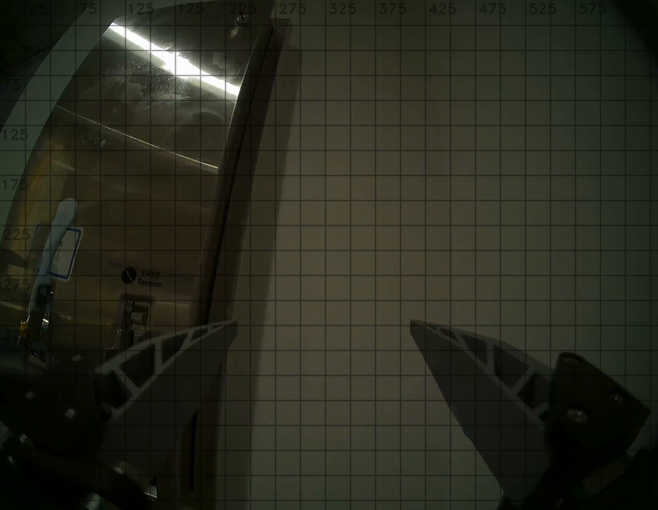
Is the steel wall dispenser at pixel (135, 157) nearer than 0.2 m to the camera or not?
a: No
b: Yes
a: No
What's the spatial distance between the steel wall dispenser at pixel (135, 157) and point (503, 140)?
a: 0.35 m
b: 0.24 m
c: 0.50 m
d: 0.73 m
c: 0.50 m
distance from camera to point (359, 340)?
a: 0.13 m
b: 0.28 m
b: 0.28 m
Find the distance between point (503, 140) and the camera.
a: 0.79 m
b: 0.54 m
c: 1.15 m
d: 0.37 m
d: 0.37 m
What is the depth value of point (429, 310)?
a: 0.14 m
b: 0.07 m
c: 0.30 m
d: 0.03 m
c: 0.30 m
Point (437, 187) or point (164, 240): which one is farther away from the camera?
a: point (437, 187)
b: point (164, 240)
a: point (437, 187)
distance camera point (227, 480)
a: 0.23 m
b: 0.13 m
a: 0.23 m
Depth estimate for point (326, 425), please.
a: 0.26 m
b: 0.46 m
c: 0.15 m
a: 0.26 m
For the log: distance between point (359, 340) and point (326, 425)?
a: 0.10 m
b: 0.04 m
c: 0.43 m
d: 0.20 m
a: 0.10 m
